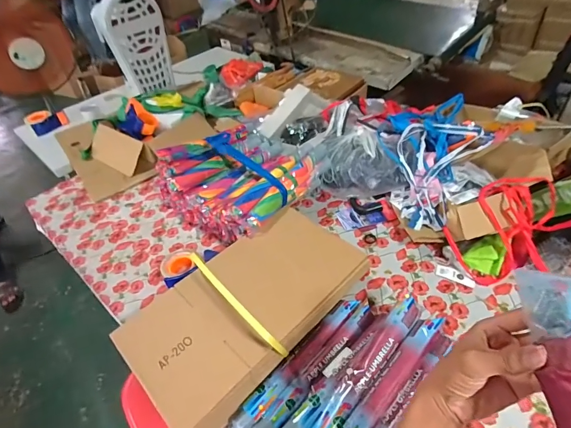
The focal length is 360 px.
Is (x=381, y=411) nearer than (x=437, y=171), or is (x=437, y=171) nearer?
(x=381, y=411)

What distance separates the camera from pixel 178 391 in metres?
0.659

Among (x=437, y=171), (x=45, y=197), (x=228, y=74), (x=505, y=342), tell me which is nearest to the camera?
(x=505, y=342)

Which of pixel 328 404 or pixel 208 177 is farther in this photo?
pixel 208 177

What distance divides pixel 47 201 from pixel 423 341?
122.4cm

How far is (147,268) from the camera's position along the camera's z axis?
0.979 m

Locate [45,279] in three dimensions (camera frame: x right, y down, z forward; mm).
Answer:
(-1272, 345, 1884)

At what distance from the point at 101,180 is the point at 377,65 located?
4.148ft

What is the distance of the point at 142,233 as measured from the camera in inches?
42.28

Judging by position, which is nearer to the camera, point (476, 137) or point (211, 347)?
point (211, 347)

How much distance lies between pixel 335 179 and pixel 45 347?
1.489 meters

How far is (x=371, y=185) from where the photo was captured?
1.037 metres

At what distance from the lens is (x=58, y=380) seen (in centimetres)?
150.2

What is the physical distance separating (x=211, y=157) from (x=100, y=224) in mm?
403

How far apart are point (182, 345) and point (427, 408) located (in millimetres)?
496

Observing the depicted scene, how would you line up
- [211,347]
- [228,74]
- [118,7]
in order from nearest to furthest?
[211,347] → [118,7] → [228,74]

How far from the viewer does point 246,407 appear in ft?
2.206

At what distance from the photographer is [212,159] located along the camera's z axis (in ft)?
3.629

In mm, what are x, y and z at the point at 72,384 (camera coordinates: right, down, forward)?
(-891, 715, 1487)

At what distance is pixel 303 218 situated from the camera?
3.074ft

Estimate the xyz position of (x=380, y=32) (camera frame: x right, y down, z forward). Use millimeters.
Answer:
(605, -1155, 2254)

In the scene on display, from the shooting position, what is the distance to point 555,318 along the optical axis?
1.058 feet

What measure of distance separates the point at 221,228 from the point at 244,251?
0.125 meters
